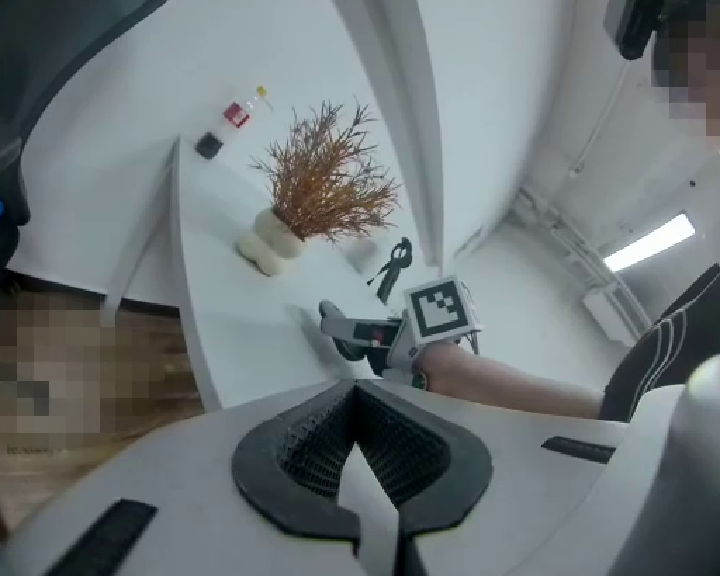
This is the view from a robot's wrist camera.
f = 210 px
Prompt: How far apart are the point at x=260, y=136 and the point at x=506, y=191 in real space, point to point? Answer in a sentence.
Response: Going straight from the point at x=260, y=136 to the point at x=506, y=191 covers 2639 mm.

Prompt: How far apart are the point at x=262, y=292 and the point at x=338, y=375 in real space, point to point? Answer in a sentence.
Response: Going straight from the point at x=262, y=292 to the point at x=338, y=375 covers 154 mm.

Prompt: How far apart are the point at x=485, y=323 and the point at x=416, y=214 in real space, point to point? Answer in a sentence.
Response: Going straight from the point at x=485, y=323 to the point at x=416, y=214 covers 2423 mm.

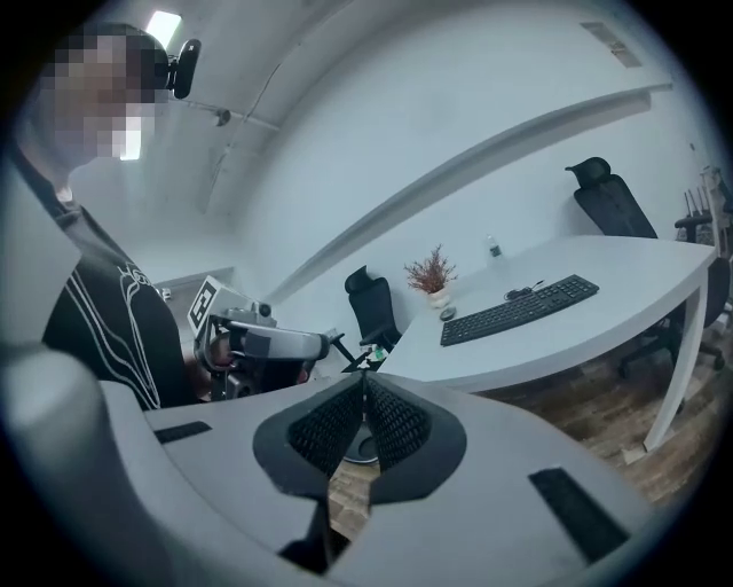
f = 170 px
Prompt: How far apart are the point at x=444, y=376 and the point at x=331, y=322 in real space, point to point? Answer in a sentence.
Response: Going straight from the point at x=444, y=376 to the point at x=331, y=322 covers 1688 mm.

Prompt: How far apart are the point at x=393, y=264 and the point at x=479, y=233 in real space, point to point? Answer in a sentence.
Response: Going straight from the point at x=393, y=264 to the point at x=479, y=233 covers 675 mm.

Prompt: How far apart are the point at x=322, y=259 and the point at x=442, y=256 in real space, point to point? Answer in a sentence.
Response: Going straight from the point at x=322, y=259 to the point at x=442, y=256 covers 1154 mm.

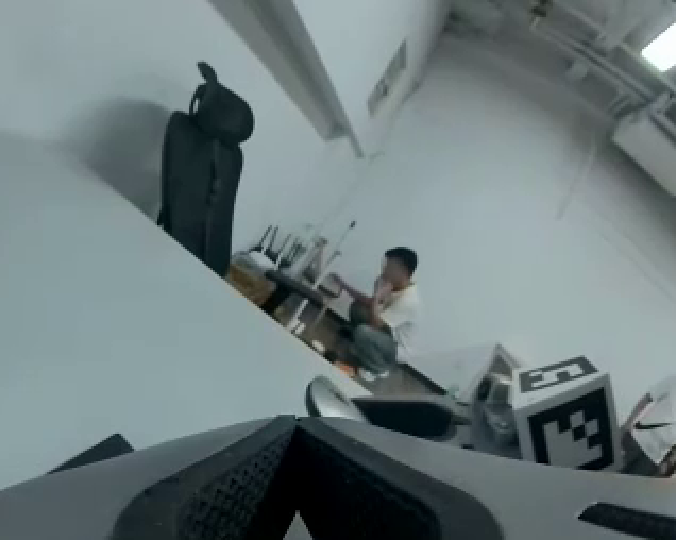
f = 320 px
Prompt: How far apart are the point at x=328, y=237 and the point at x=538, y=307 in real space, point to point? Answer in a sentence.
Response: Going straight from the point at x=328, y=237 to the point at x=538, y=307 covers 2045 mm.

Prompt: How far apart are the point at x=292, y=137 and the point at x=509, y=152 in real space, point to point? Answer in a sentence.
Response: Going straight from the point at x=292, y=137 to the point at x=509, y=152 covers 2047 mm.

Prompt: How far apart are the point at x=441, y=220 and the point at x=262, y=288 in real space, point to point? Answer in a sentence.
Response: Going straight from the point at x=441, y=220 to the point at x=262, y=288 covers 1751 mm.

